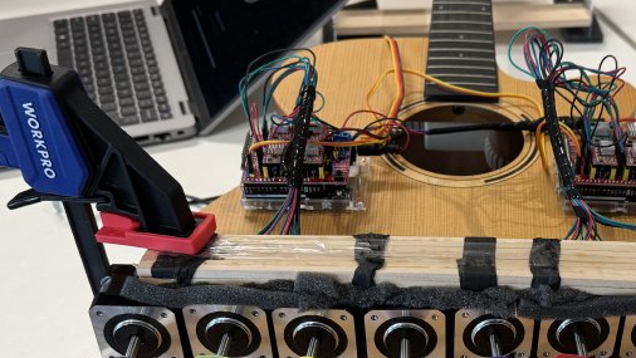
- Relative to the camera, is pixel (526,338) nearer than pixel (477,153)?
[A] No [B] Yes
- B
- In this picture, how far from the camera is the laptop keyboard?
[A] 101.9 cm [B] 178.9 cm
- A
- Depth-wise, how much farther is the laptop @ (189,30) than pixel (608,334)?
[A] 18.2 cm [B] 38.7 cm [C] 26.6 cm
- B
